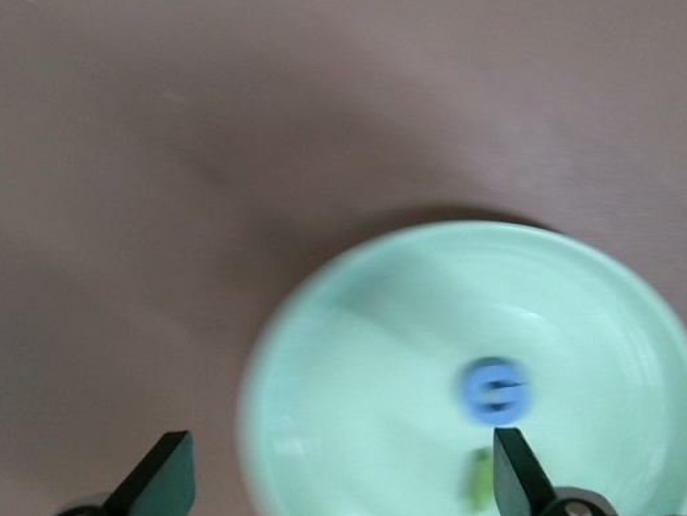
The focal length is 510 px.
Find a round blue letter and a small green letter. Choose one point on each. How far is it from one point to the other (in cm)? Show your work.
Round blue letter: pixel (495, 388), depth: about 23.0 cm
Small green letter: pixel (479, 482), depth: about 23.8 cm
Offset across the image: about 4.7 cm
Depth offset = 23.8 - 23.0 = 0.8 cm
Distance = sqrt(offset across the image^2 + depth offset^2) = sqrt(4.7^2 + 0.8^2) = 4.8 cm
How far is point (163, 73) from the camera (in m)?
0.218
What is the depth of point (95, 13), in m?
0.215
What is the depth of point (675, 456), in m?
0.219
